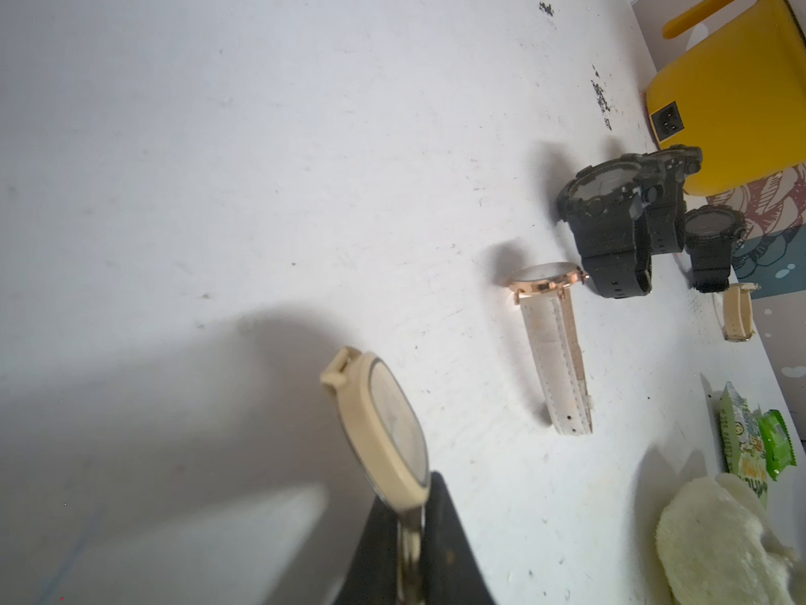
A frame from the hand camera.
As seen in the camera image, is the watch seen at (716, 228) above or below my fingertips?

In the camera image, the watch seen at (716, 228) is above the fingertips.

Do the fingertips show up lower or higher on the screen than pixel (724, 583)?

The fingertips are higher in the photo.

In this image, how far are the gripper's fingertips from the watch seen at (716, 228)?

It measures 37 cm.

